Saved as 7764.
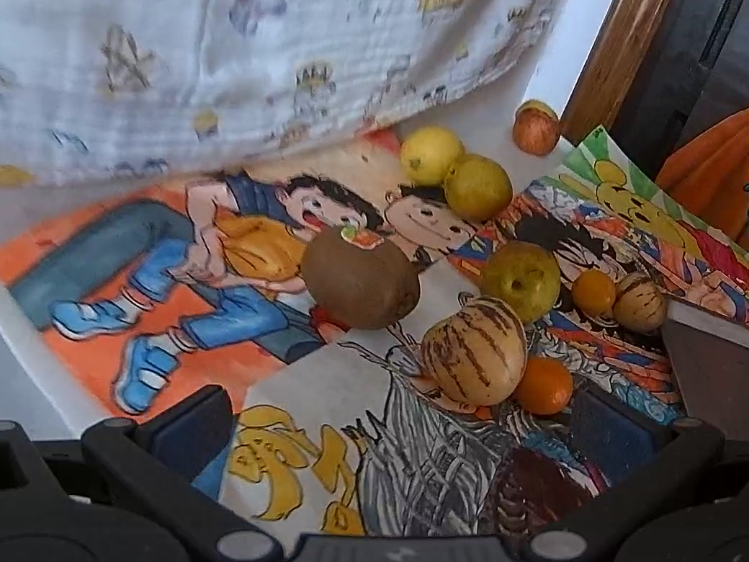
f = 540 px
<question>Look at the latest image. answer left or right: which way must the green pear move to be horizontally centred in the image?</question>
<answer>Left</answer>
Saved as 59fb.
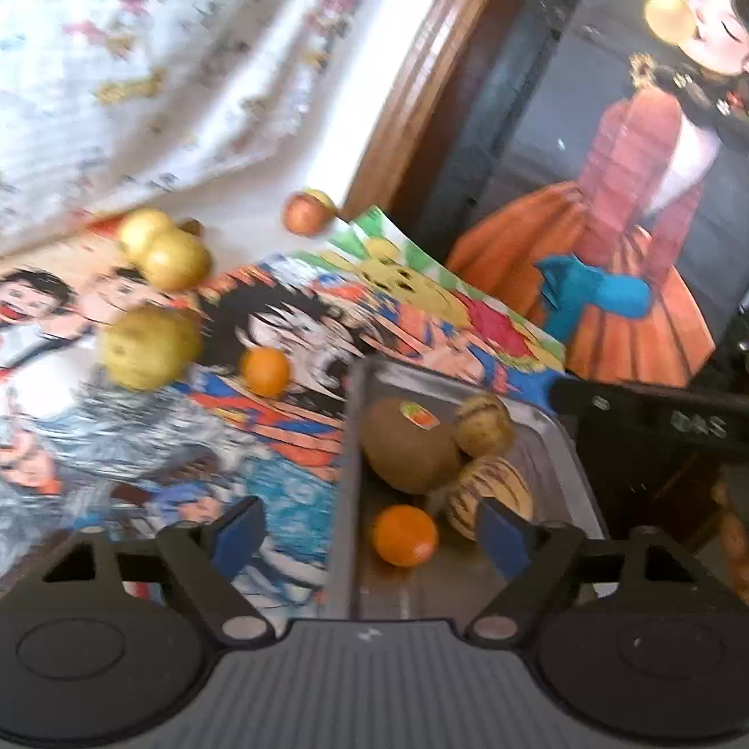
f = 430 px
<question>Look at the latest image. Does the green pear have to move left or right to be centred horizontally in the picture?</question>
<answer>Right</answer>
